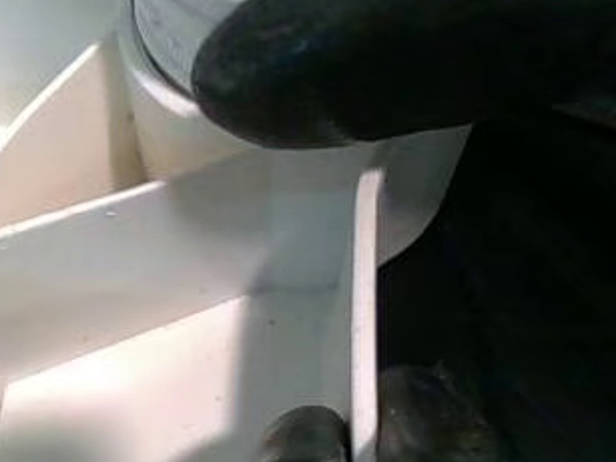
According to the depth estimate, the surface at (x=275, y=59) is 8.4 cm from the camera.
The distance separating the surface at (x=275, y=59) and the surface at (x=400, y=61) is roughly 1.3 cm.
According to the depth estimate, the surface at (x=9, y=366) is 14.5 cm from the camera.
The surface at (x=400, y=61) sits 8.6 cm from the camera.
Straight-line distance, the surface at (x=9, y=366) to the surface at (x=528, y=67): 10.5 cm.
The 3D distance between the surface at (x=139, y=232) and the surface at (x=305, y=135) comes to 5.3 cm.
